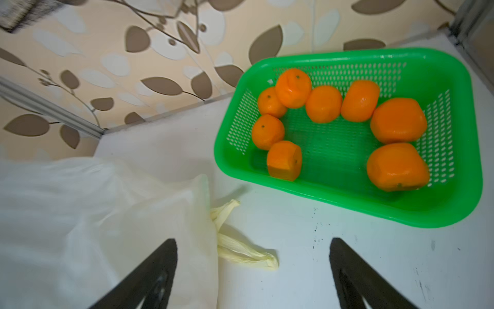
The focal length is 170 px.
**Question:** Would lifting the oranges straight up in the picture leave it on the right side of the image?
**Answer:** Yes.

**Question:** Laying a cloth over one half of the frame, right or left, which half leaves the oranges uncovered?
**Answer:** Left.

